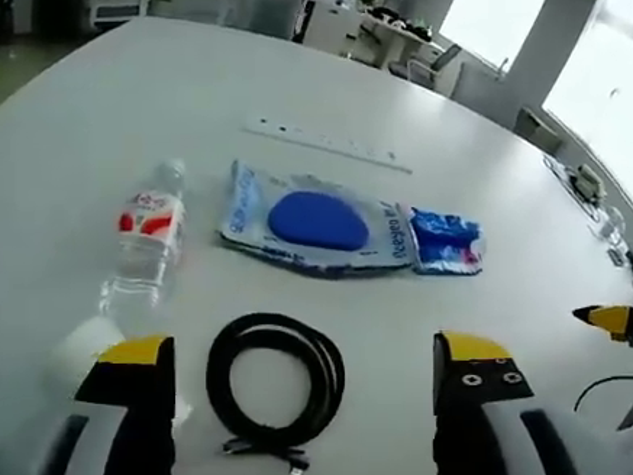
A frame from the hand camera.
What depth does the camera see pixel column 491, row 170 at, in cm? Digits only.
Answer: 67.0
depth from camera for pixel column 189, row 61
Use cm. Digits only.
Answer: 51.7
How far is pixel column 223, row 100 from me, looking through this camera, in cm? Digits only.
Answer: 45.2
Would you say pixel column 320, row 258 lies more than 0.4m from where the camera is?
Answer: No
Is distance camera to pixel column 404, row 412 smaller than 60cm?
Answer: Yes
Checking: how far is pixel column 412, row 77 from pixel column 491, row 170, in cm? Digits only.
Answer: 231.8
